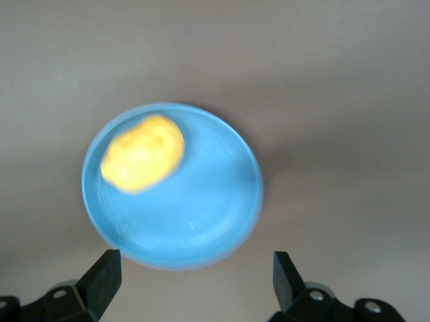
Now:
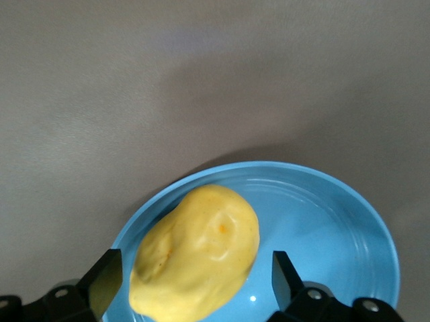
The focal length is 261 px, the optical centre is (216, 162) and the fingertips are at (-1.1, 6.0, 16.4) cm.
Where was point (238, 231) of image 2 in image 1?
[169, 141]
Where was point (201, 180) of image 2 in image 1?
[156, 112]
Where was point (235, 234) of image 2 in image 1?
[166, 142]
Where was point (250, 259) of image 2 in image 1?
[174, 159]
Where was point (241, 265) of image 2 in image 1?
[168, 160]
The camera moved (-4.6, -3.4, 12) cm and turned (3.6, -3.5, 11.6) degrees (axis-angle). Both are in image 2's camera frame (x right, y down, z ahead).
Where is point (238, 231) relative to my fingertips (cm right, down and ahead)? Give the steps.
In image 1: (169, 141)
Lens distortion: small
With the camera's turn undone = (169, 141) rotated by (-3.6, 3.5, -11.6) degrees = (184, 166)
Parallax in y = 166 - 231 = -65 px
Pixels from centre = 166 - 162 = 4 px
Depth = (focal length * move down - pixels from centre * move ahead) / parallax = (261 * (-3.4) - 4 * 12) / (-65) = (-887.4 - 48) / (-65) = -935.4 / (-65) = 14.4 cm
Right of the camera = (x - centre x) * depth / focal length = (238 - 216) * 14.4 / 261 = 1.2 cm
Down from the camera = (y - centre y) * depth / focal length = (231 - 162) * 14.4 / 261 = 3.8 cm
Offset = (right, down, depth) - fingertips = (1.2, 3.8, 14.4) - (-1.1, 6.0, 16.4) = (2.3, -2.2, -2.0) cm
Between the fingers? no
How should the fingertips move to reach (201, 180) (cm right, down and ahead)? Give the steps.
In image 1: (156, 112)
Lens distortion: small
With the camera's turn undone = (156, 112) rotated by (-3.6, 3.5, -11.6) degrees = (166, 140)
Parallax in y = 140 - 180 = -40 px
Pixels from centre = 140 - 162 = -22 px
Depth = (focal length * move down - pixels from centre * move ahead) / parallax = (261 * (-3.4) - (-22) * 12) / (-40) = (-887.4 - (-264)) / (-40) = -623.4 / (-40) = 15.6 cm
Right of the camera = (x - centre x) * depth / focal length = (201 - 216) * 15.6 / 261 = -0.9 cm
Down from the camera = (y - centre y) * depth / focal length = (180 - 162) * 15.6 / 261 = 1.1 cm
Offset = (right, down, depth) - fingertips = (-0.9, 1.1, 15.6) - (-1.1, 6.0, 16.4) = (0.2, -4.9, -0.8) cm
Between the fingers? no
